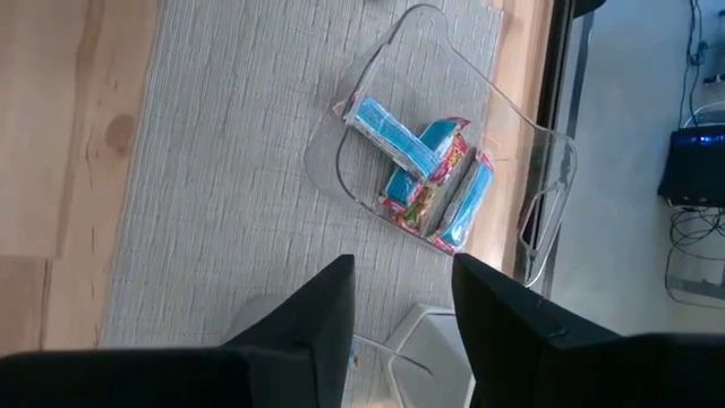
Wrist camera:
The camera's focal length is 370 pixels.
1. Camera distance of pixel (619, 257)?
(1) 4.686 metres
(2) 9.890 metres
(3) 2.220 metres
(4) 1.052 metres
3
2. i need the depth for pixel (600, 291)
(1) 2.157 metres
(2) 1.289 metres
(3) 0.770 metres
1
3. Taking 0.78 metres as the threshold, is pixel (503, 156) beyond it from the camera?
(1) Yes
(2) No
2
4. Is pixel (125, 58) located more distant from the camera compared to pixel (644, 109)?
(1) No
(2) Yes
1
5. Quick one: depth of pixel (323, 366)?
(1) 0.068 metres
(2) 0.142 metres
1
6. I'd like the distance from the camera to pixel (147, 248).
(1) 0.300 metres
(2) 0.174 metres
1
7. Pixel (503, 156) to pixel (147, 248), how far?
(1) 0.248 metres
(2) 0.147 metres
(3) 0.087 metres
(4) 0.420 metres
4
